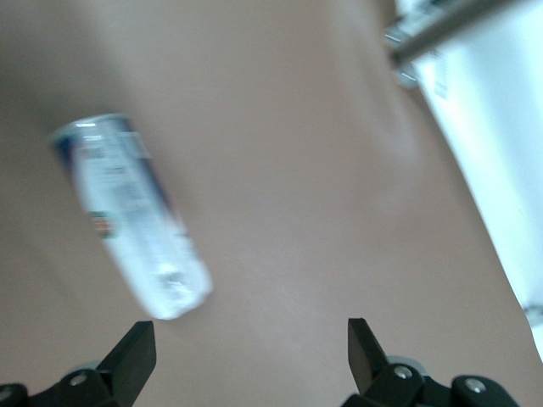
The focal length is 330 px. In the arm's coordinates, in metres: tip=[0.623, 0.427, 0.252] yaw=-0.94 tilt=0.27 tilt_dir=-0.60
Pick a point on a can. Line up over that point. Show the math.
Can: at (131, 217)
Where the gripper would land: (211, 249)
Error right in the image ≈ -0.085 m
Error up in the image ≈ 0.043 m
Image right, in the arm's axes = (cos(yaw), sin(yaw)) = (cos(-0.94), sin(-0.94)) = (0.590, -0.808)
Image up, in the arm's axes = (-sin(yaw), cos(yaw)) = (0.808, 0.590)
Move = error right * image right + error up * image up = -0.085 * (0.590, -0.808) + 0.043 * (0.808, 0.590) = (-0.015, 0.094) m
Goal = tip + move = (0.623, 0.427) + (-0.015, 0.094) = (0.608, 0.521) m
Length of the move = sqrt((-0.015)^2 + 0.094^2) = 0.095 m
Already lined up (within 0.02 m)? 0.095 >= 0.02, so no
